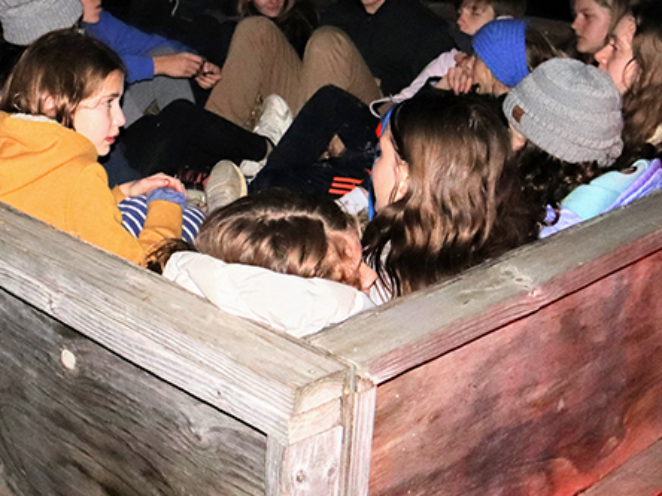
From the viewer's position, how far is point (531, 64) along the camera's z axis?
3955 mm

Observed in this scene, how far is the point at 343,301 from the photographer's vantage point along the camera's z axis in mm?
2162

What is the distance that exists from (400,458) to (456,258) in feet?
2.25

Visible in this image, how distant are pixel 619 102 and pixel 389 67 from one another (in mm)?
2637

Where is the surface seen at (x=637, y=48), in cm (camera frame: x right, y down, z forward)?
(91, -59, 348)

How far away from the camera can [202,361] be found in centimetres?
183

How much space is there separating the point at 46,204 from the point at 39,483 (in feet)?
2.36

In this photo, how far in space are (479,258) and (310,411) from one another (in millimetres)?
998

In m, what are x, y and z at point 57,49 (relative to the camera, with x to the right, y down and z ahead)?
(-0.72, -0.52, 3.06)

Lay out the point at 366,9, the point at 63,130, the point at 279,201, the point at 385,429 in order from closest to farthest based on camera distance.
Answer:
the point at 385,429 < the point at 279,201 < the point at 63,130 < the point at 366,9

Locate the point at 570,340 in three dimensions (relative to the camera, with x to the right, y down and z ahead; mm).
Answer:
(485, 187, 2417)

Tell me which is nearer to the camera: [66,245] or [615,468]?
[66,245]

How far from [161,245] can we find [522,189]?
2.99 feet

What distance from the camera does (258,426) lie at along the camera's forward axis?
1.76m

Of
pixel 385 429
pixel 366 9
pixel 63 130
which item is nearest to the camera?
pixel 385 429

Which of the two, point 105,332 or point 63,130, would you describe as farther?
point 63,130

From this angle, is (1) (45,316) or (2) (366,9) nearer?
(1) (45,316)

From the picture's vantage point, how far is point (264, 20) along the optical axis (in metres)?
5.17

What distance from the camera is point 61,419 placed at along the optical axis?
2.30 meters

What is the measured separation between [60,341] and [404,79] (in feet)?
11.7

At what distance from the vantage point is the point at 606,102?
299cm

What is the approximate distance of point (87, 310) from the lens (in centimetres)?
204

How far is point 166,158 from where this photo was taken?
445 centimetres
